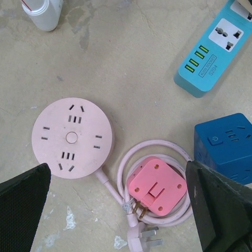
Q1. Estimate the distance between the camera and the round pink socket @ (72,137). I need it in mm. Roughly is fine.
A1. 276 millimeters

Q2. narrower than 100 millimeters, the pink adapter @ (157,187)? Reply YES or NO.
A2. YES

